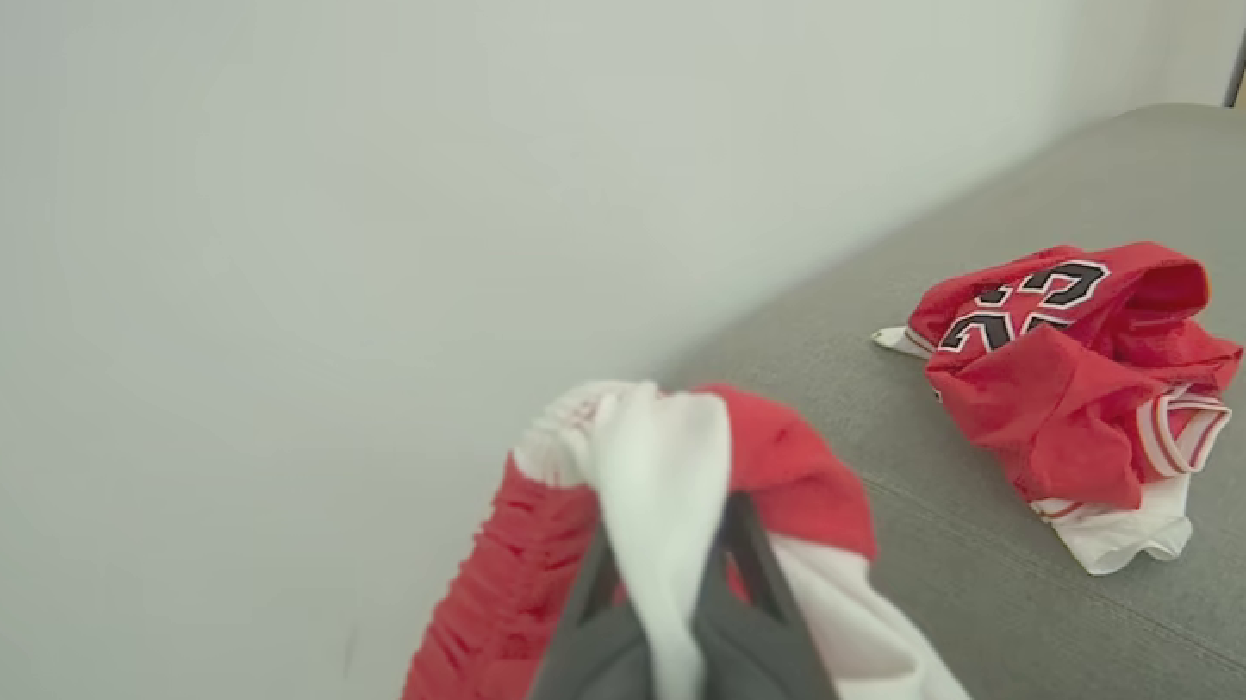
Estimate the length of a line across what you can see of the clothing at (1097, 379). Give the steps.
Actual size ≈ 15.5 cm
Edge pixels: (1003, 466), (1205, 280)
Size in pixels = sqrt((1205 - 1003)^2 + (466 - 280)^2) = 275 px
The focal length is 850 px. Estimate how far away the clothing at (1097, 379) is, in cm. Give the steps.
Distance = focal length * actual size / size in pixels = 850 * 15.5 / 275 = 47.9 cm
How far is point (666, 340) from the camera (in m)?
0.75
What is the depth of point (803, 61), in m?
0.74
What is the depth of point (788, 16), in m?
0.70
